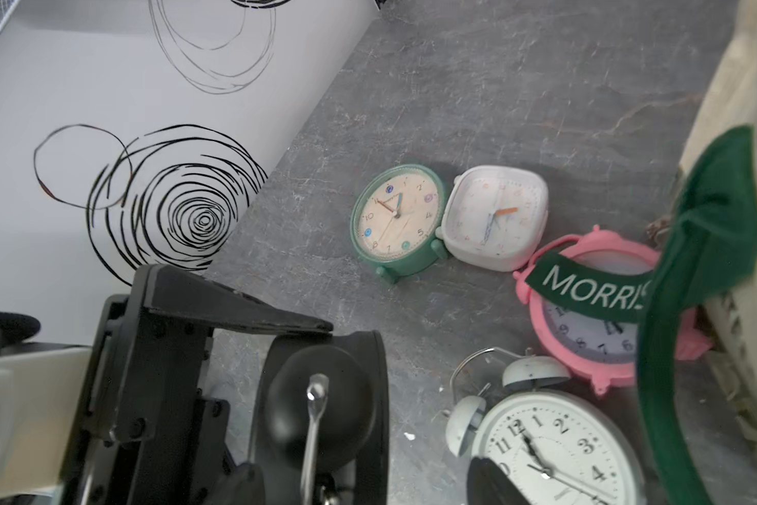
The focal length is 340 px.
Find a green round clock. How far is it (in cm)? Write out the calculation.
Position in the image: (396, 214)
Opposite edges: (353, 245), (446, 198)
Span in pixels = √((446 − 353)² + (245 − 198)²) = 104 px
True span ≈ 12.1 cm
Depth = focal length × true span / span in pixels = 340 × 12.1 / 104 = 39.6 cm
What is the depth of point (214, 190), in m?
0.65
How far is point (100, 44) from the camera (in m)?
0.47
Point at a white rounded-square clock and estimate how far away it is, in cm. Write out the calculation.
Position in the image: (495, 214)
Opposite edges: (448, 200), (542, 232)
Span in pixels = √((542 − 448)² + (232 − 200)²) = 99 px
True span ≈ 9.4 cm
Depth = focal length × true span / span in pixels = 340 × 9.4 / 99 = 32.3 cm
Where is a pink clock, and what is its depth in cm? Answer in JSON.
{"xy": [588, 342], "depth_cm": 27.2}
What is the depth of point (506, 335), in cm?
33.0
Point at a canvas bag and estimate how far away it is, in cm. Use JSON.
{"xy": [728, 265], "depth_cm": 11.3}
